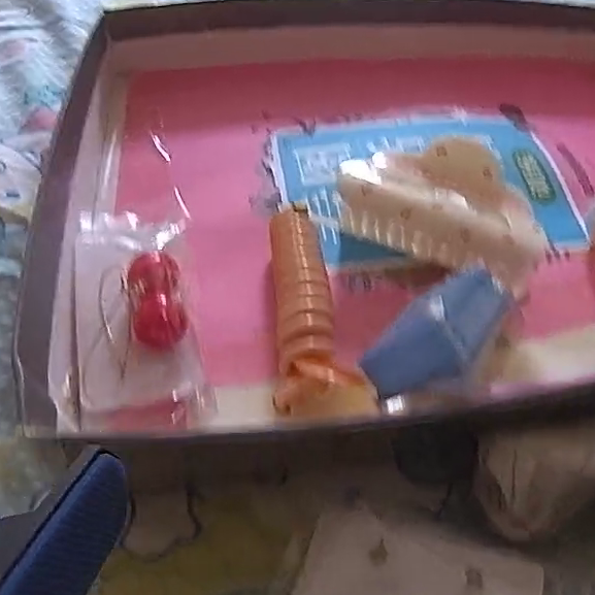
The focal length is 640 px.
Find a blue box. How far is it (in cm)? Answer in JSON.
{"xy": [438, 334], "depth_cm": 16.2}
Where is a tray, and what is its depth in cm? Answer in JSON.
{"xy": [51, 200], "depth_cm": 19.1}
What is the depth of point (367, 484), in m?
0.175
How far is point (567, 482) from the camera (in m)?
0.160
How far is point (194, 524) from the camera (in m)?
0.160
